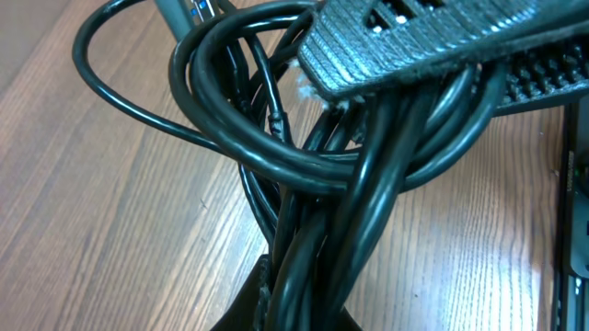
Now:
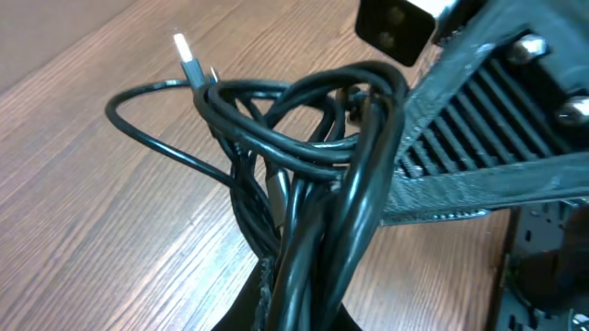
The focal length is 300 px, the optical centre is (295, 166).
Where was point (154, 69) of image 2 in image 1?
[122, 53]
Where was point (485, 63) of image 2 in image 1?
moved
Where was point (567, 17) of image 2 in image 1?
out of view
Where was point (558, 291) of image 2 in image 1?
out of view
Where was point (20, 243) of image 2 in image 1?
[44, 266]
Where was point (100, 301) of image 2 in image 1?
[135, 305]
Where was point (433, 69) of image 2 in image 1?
moved
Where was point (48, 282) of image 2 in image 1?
[81, 298]
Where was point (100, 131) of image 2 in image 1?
[87, 134]
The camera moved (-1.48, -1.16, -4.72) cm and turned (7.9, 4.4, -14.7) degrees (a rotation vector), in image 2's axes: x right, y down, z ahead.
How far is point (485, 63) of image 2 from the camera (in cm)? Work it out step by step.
In image 1: it moved, so can't triangulate
Depth ≈ 8.3 cm
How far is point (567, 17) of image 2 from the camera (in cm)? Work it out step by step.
In image 1: out of view, so can't triangulate
Depth ≈ 7.6 cm
